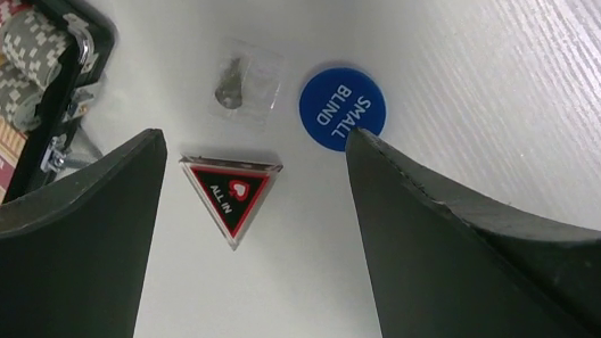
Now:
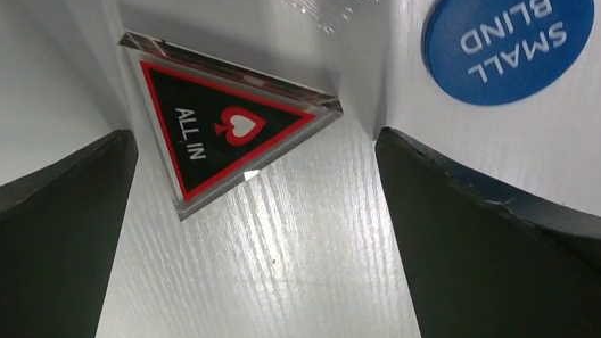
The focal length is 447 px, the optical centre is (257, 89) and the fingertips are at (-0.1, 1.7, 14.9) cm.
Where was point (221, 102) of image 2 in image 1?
[227, 179]
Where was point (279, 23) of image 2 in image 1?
[238, 135]
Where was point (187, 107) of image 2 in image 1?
[214, 184]
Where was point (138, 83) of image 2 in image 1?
[192, 179]
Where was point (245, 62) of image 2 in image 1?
[234, 157]
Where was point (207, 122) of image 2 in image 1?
[225, 190]
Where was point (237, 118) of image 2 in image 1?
[236, 186]
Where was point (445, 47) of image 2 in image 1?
[312, 125]
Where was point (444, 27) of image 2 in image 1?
[306, 115]
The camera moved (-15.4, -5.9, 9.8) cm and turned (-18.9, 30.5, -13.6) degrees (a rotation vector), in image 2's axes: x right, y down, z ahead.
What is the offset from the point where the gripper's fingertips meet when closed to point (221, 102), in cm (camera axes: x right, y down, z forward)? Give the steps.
Same point in image 1: (227, 179)
Lens distortion: small
With the camera's turn undone = (227, 179) rotated by (18.9, -30.5, 13.6) degrees = (-54, -14)
Parallax in x = -54 − 221 = -275 px
Pixels from centre = -54 − 257 = -311 px
Depth = (focal length × move right − pixels from centre × move ahead) ÷ parallax = (447 × (-15.4) − (-311) × 9.8) ÷ (-275) = (-6883.8 − (-3047.8)) ÷ (-275) = -3836 ÷ (-275) = 13.9 cm
Right of the camera = (x − centre x) × depth ÷ focal length = (221 − 257) × 13.9 ÷ 447 = -1.1 cm
Down from the camera = (y − centre y) × depth ÷ focal length = (102 − 89) × 13.9 ÷ 447 = 0.4 cm
Offset = (right, down, depth) − fingertips = (-1.1, 0.4, 13.9) − (-0.1, 1.7, 14.9) = (-1.0, -1.3, -1.0) cm
If I closed now, would that point be between the fingertips? maybe
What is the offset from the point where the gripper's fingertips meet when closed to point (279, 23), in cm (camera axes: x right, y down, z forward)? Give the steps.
Same point in image 1: (238, 135)
Lens distortion: small
With the camera's turn undone = (238, 135) rotated by (18.9, -30.5, 13.6) degrees = (-30, -64)
Parallax in x = -30 − 279 = -309 px
Pixels from centre = -30 − 257 = -287 px
Depth = (focal length × move right − pixels from centre × move ahead) ÷ parallax = (447 × (-15.4) − (-287) × 9.8) ÷ (-309) = (-6883.8 − (-2812.6)) ÷ (-309) = -4071.2 ÷ (-309) = 13.2 cm
Right of the camera = (x − centre x) × depth ÷ focal length = (279 − 257) × 13.2 ÷ 447 = 0.6 cm
Down from the camera = (y − centre y) × depth ÷ focal length = (23 − 89) × 13.2 ÷ 447 = -1.9 cm
Offset = (right, down, depth) − fingertips = (0.6, -1.9, 13.2) − (-0.1, 1.7, 14.9) = (0.7, -3.6, -1.7) cm
If I closed now, would that point be between the fingertips? no
